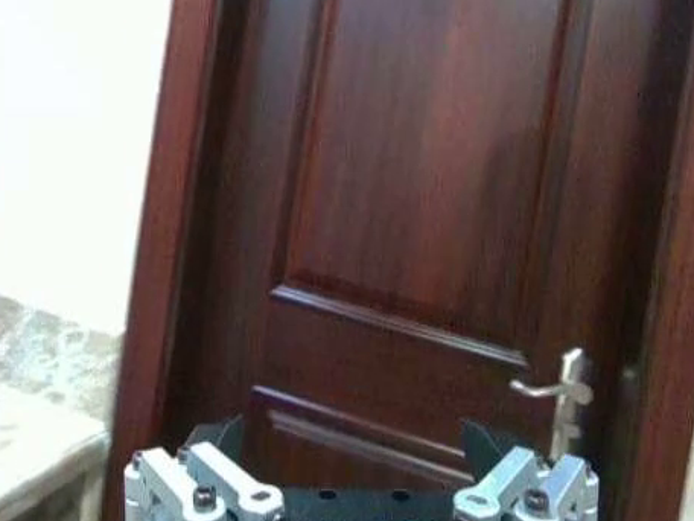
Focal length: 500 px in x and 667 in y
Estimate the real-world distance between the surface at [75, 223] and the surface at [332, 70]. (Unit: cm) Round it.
47 centimeters
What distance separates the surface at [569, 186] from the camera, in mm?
809 millimeters
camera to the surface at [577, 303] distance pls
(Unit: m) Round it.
0.81 meters
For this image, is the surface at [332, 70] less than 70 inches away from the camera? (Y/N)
Y
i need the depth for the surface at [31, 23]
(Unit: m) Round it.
0.81 meters
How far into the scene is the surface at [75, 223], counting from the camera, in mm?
790 millimeters
